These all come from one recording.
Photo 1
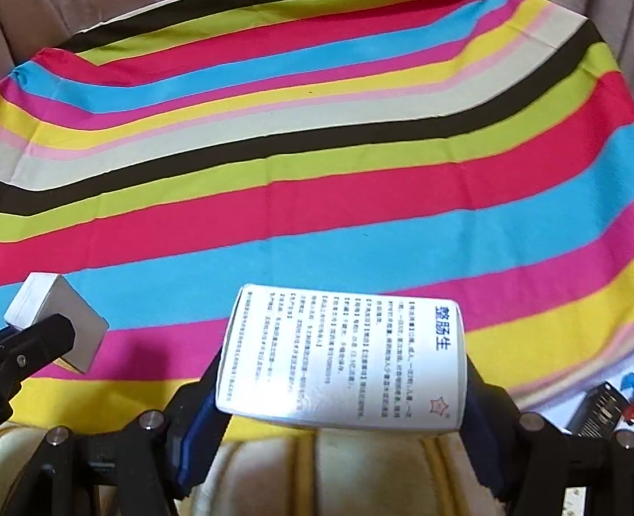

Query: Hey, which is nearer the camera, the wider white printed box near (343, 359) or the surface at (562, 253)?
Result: The wider white printed box near (343, 359)
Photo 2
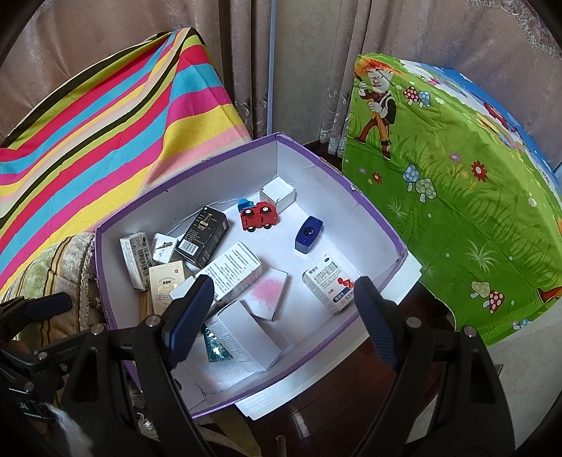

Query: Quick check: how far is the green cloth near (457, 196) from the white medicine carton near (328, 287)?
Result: Approximately 32.4 centimetres
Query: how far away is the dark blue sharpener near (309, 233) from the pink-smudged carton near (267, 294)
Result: Approximately 10.9 centimetres
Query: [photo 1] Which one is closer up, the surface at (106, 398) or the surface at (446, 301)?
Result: The surface at (446, 301)
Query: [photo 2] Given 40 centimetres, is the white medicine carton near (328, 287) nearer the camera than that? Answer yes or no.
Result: Yes
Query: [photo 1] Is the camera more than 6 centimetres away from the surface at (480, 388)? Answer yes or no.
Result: Yes
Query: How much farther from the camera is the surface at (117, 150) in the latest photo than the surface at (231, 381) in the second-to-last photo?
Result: 19.2 centimetres
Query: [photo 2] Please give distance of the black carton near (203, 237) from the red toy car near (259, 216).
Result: Approximately 8.7 centimetres
